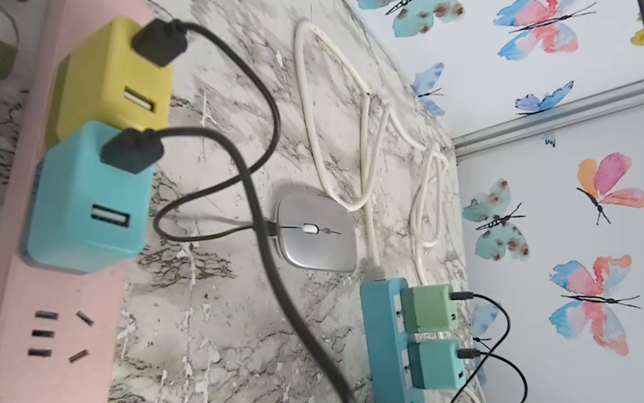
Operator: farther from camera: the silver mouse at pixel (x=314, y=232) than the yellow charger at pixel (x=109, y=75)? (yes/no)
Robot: yes
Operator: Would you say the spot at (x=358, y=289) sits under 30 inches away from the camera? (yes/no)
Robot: yes
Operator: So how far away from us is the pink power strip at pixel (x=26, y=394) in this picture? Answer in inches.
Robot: around 5.6 inches
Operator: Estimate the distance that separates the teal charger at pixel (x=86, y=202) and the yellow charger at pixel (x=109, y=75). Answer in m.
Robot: around 0.043 meters
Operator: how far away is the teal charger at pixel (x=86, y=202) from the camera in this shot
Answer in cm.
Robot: around 13.2 centimeters
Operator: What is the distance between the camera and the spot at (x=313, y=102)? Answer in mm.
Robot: around 407 millimeters
